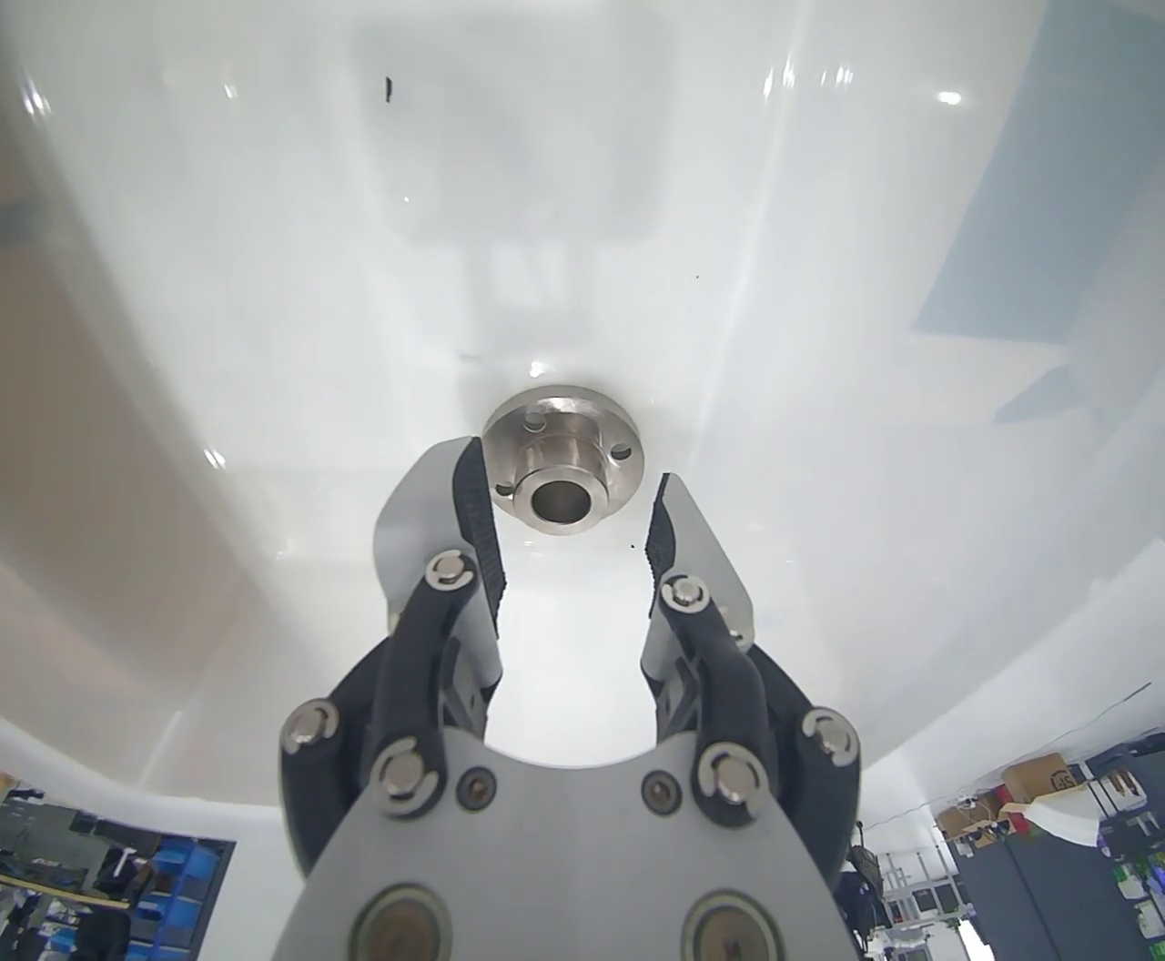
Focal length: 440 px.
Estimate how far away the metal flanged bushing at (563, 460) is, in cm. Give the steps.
Real size ≈ 4.7 cm
Edges: (546, 387), (581, 530)
Size in the image = √((581 - 546)² + (530 - 387)²) = 147 px
Distance = focal length · real size / size in the image = 440 · 4.7 / 147 = 14.1 cm
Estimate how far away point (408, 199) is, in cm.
10.1
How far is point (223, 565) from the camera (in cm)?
16.8
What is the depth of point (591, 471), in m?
0.13
